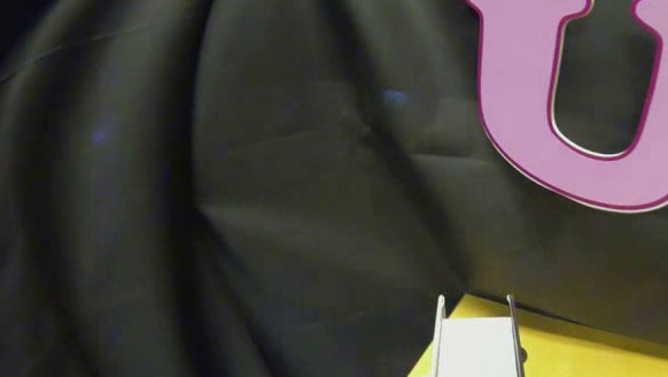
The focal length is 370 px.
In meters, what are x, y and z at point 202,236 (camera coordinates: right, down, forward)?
(-0.191, 0.062, 0.500)

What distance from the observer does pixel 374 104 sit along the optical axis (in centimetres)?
48.2

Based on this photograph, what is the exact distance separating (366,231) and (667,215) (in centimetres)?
42.0

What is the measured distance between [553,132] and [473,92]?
0.362ft

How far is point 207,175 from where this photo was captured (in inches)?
18.74

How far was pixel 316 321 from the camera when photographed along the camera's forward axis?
562 mm

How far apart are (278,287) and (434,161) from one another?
30.6cm

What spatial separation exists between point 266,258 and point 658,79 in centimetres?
53.3

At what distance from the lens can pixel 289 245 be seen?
0.533m

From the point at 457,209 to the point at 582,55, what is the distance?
0.296 meters

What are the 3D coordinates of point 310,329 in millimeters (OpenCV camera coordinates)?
(-50, 248, 560)

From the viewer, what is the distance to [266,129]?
1.583ft

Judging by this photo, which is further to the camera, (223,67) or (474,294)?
(474,294)

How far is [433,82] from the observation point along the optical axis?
0.429m

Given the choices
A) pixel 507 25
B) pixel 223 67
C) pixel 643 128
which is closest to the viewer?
pixel 643 128

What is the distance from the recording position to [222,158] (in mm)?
475

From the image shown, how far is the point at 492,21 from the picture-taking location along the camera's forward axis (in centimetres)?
34.7

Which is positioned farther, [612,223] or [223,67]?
[223,67]

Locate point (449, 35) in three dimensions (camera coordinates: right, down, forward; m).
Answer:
(0.112, -0.210, 0.390)

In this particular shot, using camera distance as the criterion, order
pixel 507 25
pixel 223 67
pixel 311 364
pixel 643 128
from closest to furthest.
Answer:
pixel 643 128 → pixel 507 25 → pixel 223 67 → pixel 311 364

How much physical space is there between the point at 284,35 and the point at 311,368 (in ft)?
1.877

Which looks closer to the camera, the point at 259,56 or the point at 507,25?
the point at 507,25

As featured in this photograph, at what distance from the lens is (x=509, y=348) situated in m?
0.116
